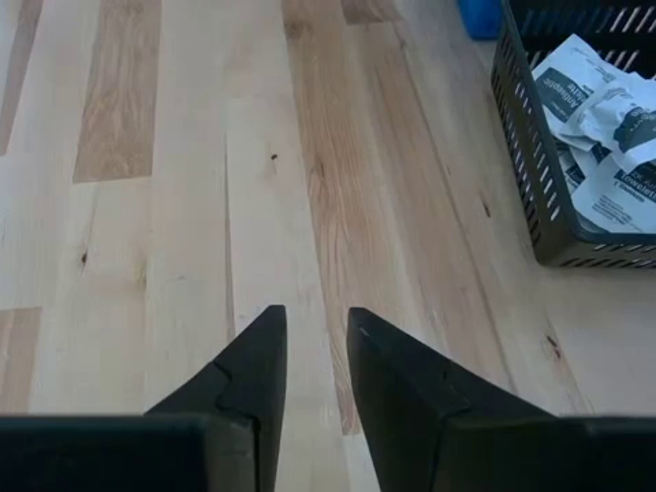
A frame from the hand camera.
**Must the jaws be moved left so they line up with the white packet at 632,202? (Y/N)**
N

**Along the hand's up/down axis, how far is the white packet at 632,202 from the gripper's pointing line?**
2 mm up

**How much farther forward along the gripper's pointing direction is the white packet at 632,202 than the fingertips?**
113 mm

